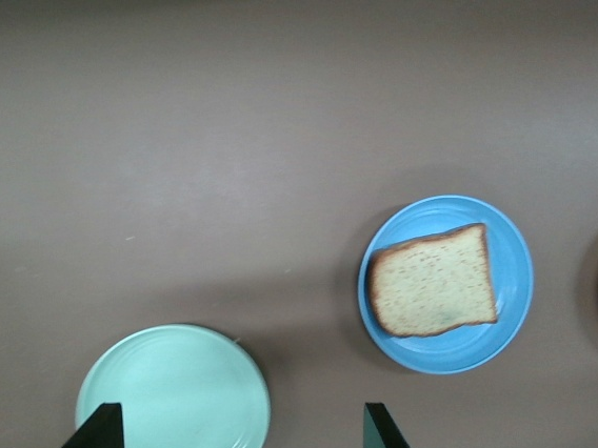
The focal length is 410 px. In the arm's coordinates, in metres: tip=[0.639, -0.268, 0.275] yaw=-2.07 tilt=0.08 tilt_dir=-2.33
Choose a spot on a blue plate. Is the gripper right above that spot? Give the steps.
Blue plate: at (464, 347)
Spot straight below the gripper: (241, 285)
Error right in the picture ≈ 0.251 m
Error up in the picture ≈ -0.078 m
Picture right, in the arm's axes = (cos(yaw), sin(yaw)) = (cos(-2.07), sin(-2.07)) = (-0.479, -0.878)
Picture up, in the arm's axes = (-sin(yaw), cos(yaw)) = (0.878, -0.479)
Move = error right · picture right + error up · picture up = 0.251 · (-0.479, -0.878) + (-0.078) · (0.878, -0.479) = (-0.189, -0.183) m
Target = tip + move = (0.639, -0.268) + (-0.189, -0.183) = (0.450, -0.451) m
Length of the move = √((-0.189)² + (-0.183)²) = 0.263 m
Lined up (within 0.02 m)? 0.263 ≥ 0.02, so no
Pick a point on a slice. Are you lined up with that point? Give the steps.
Slice: at (430, 283)
Spot straight below the gripper: (241, 285)
Error right in the picture ≈ 0.206 m
Error up in the picture ≈ -0.002 m
Picture right, in the arm's axes = (cos(yaw), sin(yaw)) = (cos(-2.07), sin(-2.07)) = (-0.479, -0.878)
Picture up, in the arm's axes = (-sin(yaw), cos(yaw)) = (0.878, -0.479)
Move = error right · picture right + error up · picture up = 0.206 · (-0.479, -0.878) + (-0.002) · (0.878, -0.479) = (-0.100, -0.180) m
Target = tip + move = (0.639, -0.268) + (-0.100, -0.180) = (0.539, -0.448) m
Length of the move = √((-0.100)² + (-0.180)²) = 0.206 m
Lined up (within 0.02 m)? 0.206 ≥ 0.02, so no
